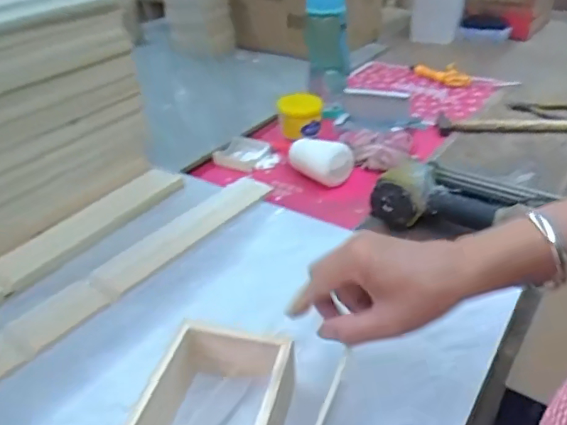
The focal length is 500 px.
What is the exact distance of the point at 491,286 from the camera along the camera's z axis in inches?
14.20

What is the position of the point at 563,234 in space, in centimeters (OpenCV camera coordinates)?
(20.0, 1.6, 35.4)

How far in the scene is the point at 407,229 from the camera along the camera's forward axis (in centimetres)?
62.9

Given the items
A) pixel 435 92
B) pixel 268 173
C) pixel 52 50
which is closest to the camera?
pixel 52 50

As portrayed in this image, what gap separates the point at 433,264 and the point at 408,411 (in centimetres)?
14.1

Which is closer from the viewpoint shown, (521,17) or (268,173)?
(268,173)

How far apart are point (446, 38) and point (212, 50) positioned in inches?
24.58

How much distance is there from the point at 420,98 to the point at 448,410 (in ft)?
2.42

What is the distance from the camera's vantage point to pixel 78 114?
62.9cm

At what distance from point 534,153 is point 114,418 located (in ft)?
2.33

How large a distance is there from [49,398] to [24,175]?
284mm

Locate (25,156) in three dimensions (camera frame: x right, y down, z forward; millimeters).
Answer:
(-306, -66, 589)

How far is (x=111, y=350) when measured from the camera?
479mm

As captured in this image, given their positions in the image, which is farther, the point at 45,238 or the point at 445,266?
the point at 45,238

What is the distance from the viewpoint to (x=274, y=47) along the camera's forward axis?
52.01 inches

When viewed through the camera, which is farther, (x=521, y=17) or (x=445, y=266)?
(x=521, y=17)

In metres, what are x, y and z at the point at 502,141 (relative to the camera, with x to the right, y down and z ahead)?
(0.371, -0.120, 0.840)

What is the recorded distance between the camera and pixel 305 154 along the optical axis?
75.2cm

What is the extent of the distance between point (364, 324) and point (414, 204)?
279 mm

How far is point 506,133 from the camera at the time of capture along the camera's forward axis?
863 millimetres

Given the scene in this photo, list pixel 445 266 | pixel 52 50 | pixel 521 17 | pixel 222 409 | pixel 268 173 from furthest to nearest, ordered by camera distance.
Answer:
pixel 521 17 → pixel 268 173 → pixel 52 50 → pixel 222 409 → pixel 445 266

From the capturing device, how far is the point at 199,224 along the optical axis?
661mm

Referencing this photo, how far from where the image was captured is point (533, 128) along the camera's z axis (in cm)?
86.5
